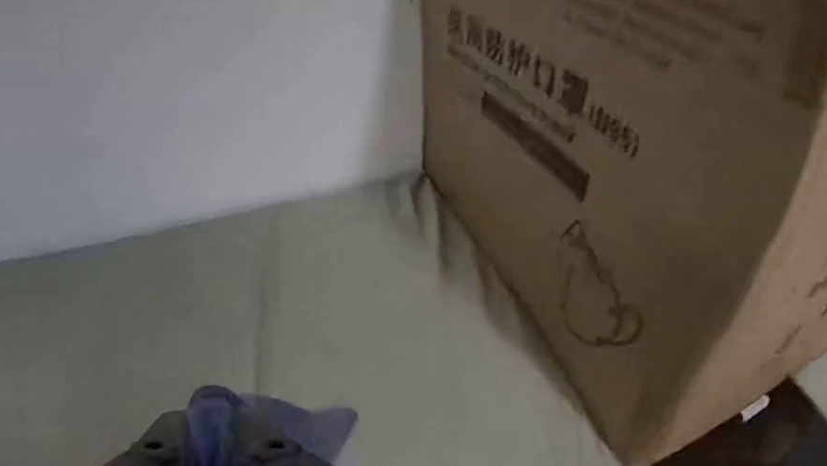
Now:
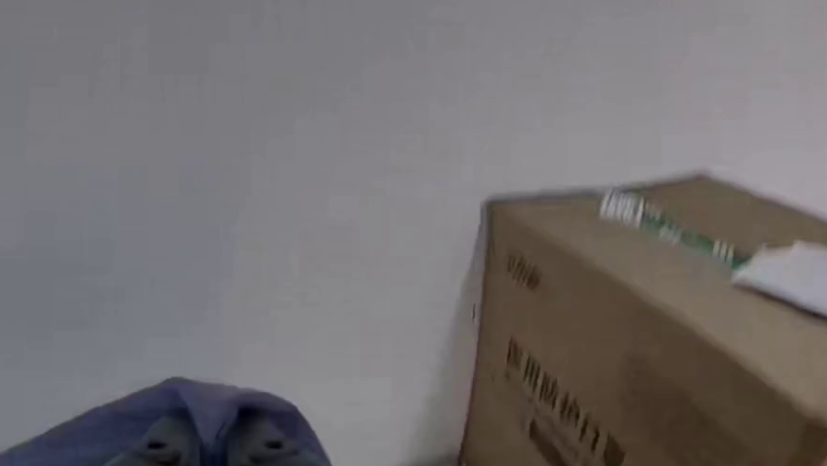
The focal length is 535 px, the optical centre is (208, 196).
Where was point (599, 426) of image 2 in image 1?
[552, 62]
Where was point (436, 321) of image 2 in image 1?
[372, 7]
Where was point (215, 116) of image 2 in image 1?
out of view
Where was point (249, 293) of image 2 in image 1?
out of view
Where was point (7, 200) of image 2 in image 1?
out of view
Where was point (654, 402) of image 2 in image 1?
out of view
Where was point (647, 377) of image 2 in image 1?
out of view
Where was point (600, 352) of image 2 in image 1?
out of view
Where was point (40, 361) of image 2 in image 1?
out of view
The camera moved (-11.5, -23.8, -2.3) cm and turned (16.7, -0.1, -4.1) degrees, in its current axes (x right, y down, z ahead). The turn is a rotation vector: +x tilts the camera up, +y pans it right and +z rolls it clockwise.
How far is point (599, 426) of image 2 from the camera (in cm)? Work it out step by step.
In image 1: (552, 62)
Lens distortion: too large to triangulate
Estimated depth ≈ 47.0 cm
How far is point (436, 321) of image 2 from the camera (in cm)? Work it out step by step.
In image 1: (372, 7)
Lens distortion: too large to triangulate
Estimated depth ≈ 80.0 cm
